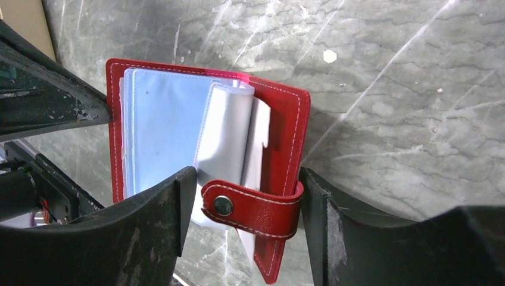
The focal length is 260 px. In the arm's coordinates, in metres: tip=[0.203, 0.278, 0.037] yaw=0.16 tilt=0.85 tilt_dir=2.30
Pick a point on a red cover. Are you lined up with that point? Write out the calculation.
Red cover: at (265, 214)
Going straight down, the gripper lands at: (247, 174)
Offset right in the picture ≈ 0.025 m
Offset up in the picture ≈ -0.009 m
Picture right, in the arm's axes = (cos(yaw), sin(yaw)) = (cos(0.16), sin(0.16)) = (0.987, 0.159)
Picture up, in the arm's axes = (-sin(yaw), cos(yaw)) = (-0.159, 0.987)
Move = offset right * picture right + offset up * picture up = 0.025 * (0.987, 0.159) + (-0.009) * (-0.159, 0.987) = (0.026, -0.005) m
Target = tip + move = (0.203, 0.278) + (0.026, -0.005) = (0.229, 0.273) m
Length of the move = sqrt(0.026^2 + (-0.005)^2) = 0.026 m
Lined up (within 0.02 m)? 0.026 >= 0.02, so no
